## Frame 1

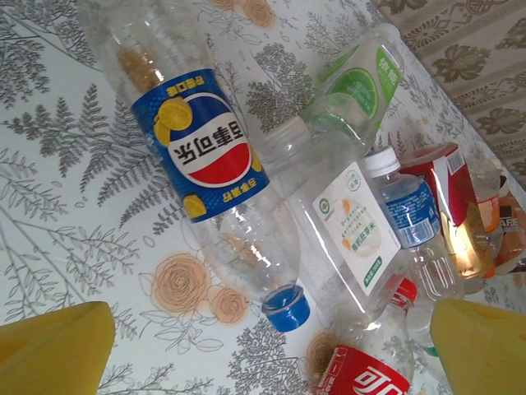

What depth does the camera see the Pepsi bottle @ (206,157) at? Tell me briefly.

The camera depth at the Pepsi bottle @ (206,157) is 177 millimetres.

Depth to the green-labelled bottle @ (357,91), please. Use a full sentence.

Along the camera's viewing axis, the green-labelled bottle @ (357,91) is 261 millimetres out.

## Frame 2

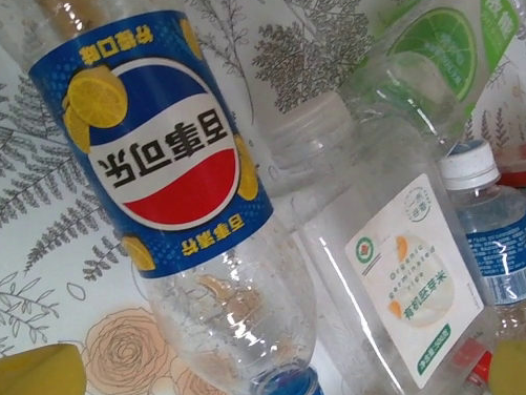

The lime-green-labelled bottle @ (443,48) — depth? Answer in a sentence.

The camera's distance to the lime-green-labelled bottle @ (443,48) comes out to 194 millimetres.

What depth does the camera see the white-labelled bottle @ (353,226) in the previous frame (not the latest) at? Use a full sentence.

The distance from the camera to the white-labelled bottle @ (353,226) in the previous frame (not the latest) is 246 millimetres.

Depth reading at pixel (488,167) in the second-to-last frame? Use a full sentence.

The camera depth at pixel (488,167) in the second-to-last frame is 381 millimetres.

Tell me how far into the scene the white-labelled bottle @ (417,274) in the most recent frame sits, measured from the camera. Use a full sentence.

The white-labelled bottle @ (417,274) in the most recent frame lies at roughly 192 millimetres from the camera.

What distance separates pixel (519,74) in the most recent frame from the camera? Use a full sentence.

The estimated depth of pixel (519,74) in the most recent frame from the camera is 322 millimetres.

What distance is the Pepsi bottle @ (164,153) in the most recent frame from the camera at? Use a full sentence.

The distance from the camera to the Pepsi bottle @ (164,153) in the most recent frame is 128 millimetres.

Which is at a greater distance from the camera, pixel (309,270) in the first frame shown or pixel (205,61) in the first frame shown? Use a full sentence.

Comparing how far pixel (309,270) in the first frame shown and pixel (205,61) in the first frame shown are from the camera, the farther is pixel (309,270) in the first frame shown.

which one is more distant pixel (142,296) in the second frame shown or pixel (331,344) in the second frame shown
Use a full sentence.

Comparing how far pixel (142,296) in the second frame shown and pixel (331,344) in the second frame shown are from the camera, the farther is pixel (331,344) in the second frame shown.

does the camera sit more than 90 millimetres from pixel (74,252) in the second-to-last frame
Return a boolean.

true

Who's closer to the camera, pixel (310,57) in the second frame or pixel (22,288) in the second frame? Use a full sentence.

In the depth comparison of pixel (310,57) in the second frame and pixel (22,288) in the second frame, the closer one is pixel (22,288) in the second frame.

